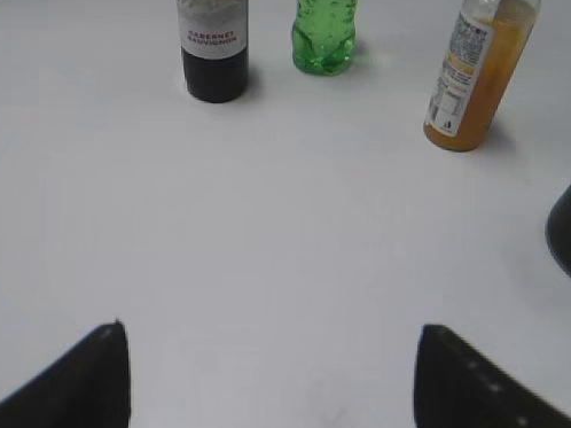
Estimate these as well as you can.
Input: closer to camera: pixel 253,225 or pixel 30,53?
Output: pixel 253,225
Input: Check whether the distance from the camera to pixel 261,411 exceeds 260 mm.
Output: yep
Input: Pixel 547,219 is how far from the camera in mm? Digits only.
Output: 452
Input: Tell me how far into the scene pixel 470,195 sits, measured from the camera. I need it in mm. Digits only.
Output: 478
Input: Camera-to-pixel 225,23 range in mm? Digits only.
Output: 494
